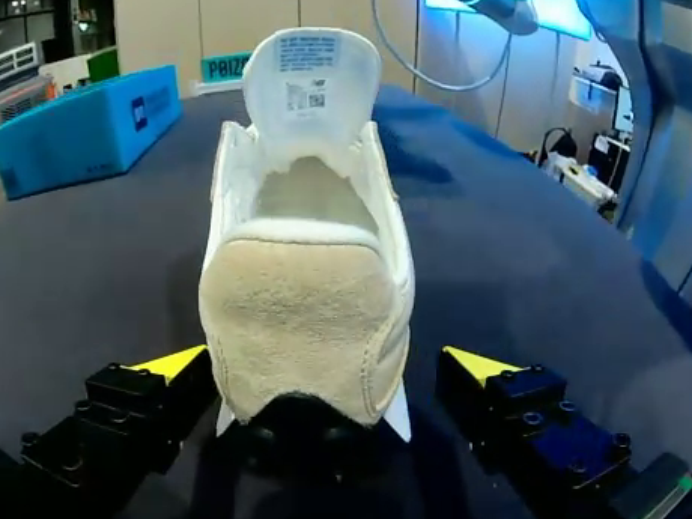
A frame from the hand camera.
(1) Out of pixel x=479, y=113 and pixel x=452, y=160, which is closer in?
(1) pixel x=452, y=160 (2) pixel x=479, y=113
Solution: 1
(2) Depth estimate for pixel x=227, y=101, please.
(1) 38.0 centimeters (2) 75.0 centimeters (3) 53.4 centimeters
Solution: 2
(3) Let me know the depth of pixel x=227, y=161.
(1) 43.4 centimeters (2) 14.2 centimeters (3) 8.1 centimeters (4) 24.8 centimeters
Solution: 2
